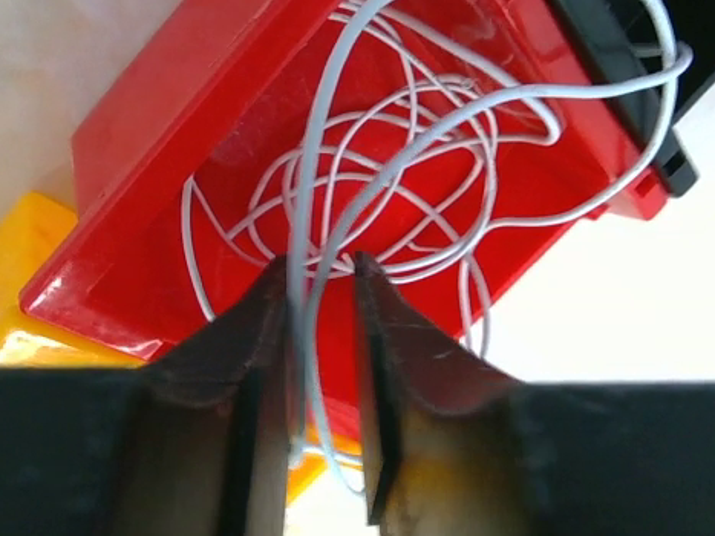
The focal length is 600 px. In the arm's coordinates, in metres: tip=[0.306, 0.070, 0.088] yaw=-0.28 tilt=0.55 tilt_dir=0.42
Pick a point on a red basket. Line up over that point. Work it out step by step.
Red basket: at (212, 101)
Spot straight below the gripper: (240, 157)
Gap right in the image ~ -0.024 m
Gap up in the image ~ 0.049 m
Image right, in the arm's axes = (cos(yaw), sin(yaw)) = (cos(-0.28), sin(-0.28)) = (0.961, -0.276)
Image up, in the arm's axes = (-sin(yaw), cos(yaw)) = (0.276, 0.961)
Move = gap right * image right + gap up * image up = -0.024 * (0.961, -0.276) + 0.049 * (0.276, 0.961) = (-0.010, 0.054) m
New position = tip + move = (0.306, 0.070) + (-0.010, 0.054) = (0.296, 0.124) m
Distance to move = sqrt((-0.010)**2 + 0.054**2) = 0.055 m
Lined up before moving (within 0.02 m)? 0.055 >= 0.02, so no
